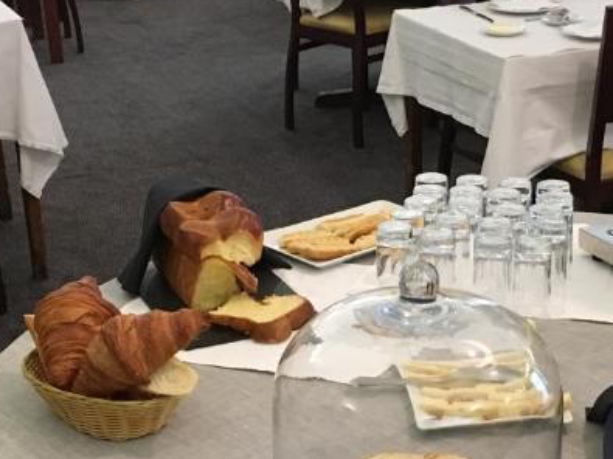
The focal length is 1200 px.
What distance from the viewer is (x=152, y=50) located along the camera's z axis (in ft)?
18.7

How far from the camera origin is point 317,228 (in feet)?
5.43

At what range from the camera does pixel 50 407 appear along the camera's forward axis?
1262 mm

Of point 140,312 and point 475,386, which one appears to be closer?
point 475,386

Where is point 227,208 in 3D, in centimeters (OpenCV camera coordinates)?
(-10, -3, 152)

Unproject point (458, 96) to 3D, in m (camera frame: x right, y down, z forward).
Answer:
(0.36, -0.31, 2.79)

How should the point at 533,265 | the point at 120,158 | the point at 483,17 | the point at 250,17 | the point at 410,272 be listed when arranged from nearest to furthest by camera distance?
1. the point at 410,272
2. the point at 533,265
3. the point at 483,17
4. the point at 120,158
5. the point at 250,17

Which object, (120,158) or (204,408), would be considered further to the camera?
(120,158)

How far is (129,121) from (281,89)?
0.67 meters

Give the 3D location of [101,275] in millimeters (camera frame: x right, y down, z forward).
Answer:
(-523, 116, 3170)

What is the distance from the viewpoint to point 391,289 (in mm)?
1228

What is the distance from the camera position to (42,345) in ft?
4.13

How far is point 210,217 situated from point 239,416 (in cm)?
32

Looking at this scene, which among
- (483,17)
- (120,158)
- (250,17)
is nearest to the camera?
(483,17)

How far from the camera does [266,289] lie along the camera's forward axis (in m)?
1.48

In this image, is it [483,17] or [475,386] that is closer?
[475,386]

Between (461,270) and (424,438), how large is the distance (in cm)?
33

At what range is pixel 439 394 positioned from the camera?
46.5 inches

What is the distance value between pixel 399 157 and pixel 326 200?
465 mm

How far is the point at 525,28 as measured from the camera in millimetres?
2769

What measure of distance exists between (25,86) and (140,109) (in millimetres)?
1686

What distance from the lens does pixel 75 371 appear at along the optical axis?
1225 mm

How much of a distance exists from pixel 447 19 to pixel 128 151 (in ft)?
5.45
